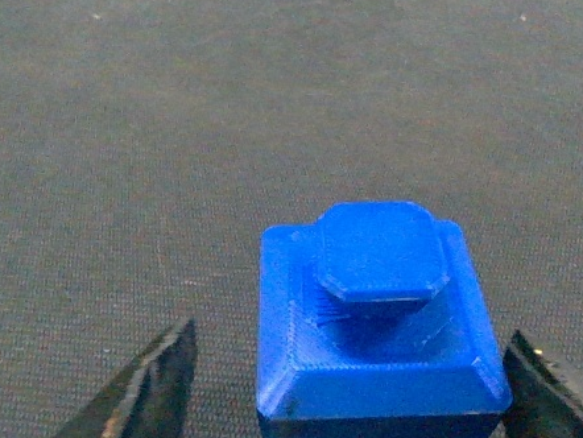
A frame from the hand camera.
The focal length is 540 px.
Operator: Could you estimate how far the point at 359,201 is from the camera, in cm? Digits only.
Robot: 22.4
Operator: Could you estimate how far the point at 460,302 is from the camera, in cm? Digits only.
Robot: 9.7
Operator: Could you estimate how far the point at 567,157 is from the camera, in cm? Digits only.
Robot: 24.9
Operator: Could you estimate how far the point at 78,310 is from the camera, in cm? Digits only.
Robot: 19.6
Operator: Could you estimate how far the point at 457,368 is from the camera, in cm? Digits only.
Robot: 8.9
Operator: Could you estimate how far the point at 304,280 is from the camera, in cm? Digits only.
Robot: 10.1
